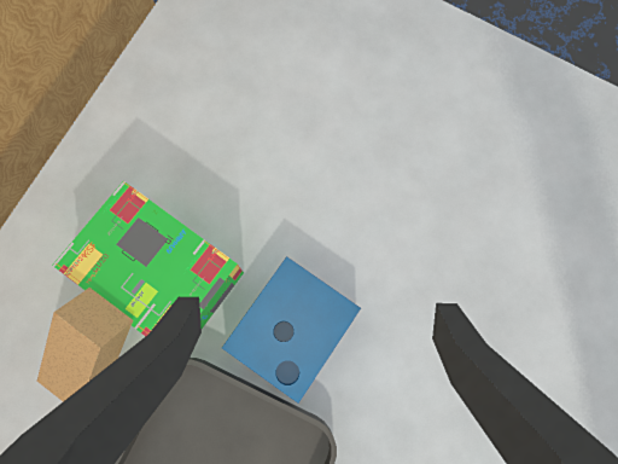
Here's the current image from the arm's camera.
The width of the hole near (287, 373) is 21 mm.
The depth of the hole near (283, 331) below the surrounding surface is 28 mm.
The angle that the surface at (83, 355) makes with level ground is 45 deg.
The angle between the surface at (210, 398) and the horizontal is 0 deg.
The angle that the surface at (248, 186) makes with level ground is 0 deg.
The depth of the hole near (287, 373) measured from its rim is 17 mm.
